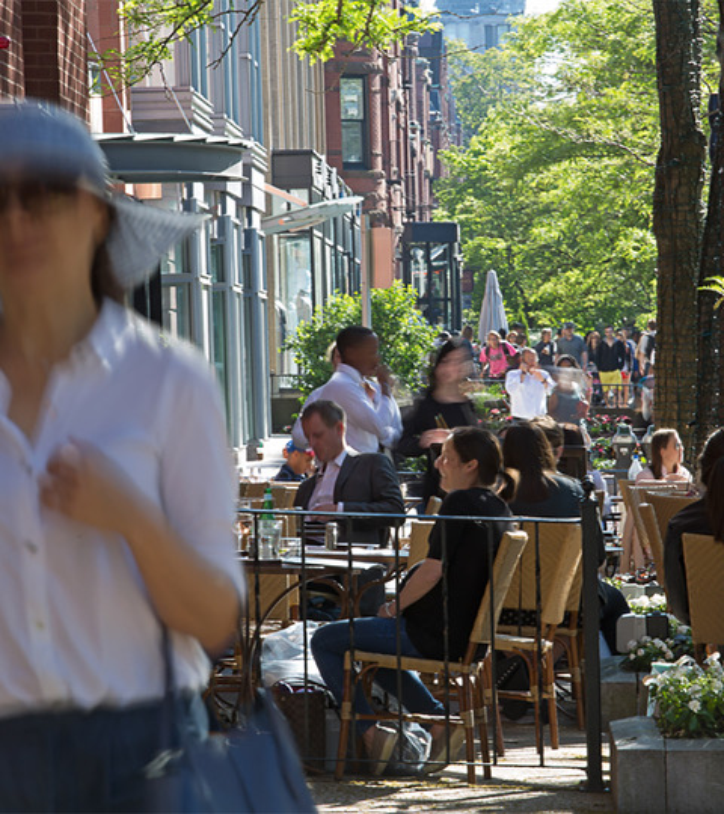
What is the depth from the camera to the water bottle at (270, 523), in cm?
1593.7
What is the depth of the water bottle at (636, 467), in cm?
2735.9
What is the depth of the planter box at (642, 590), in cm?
2054.7
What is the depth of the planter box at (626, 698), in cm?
1582.8
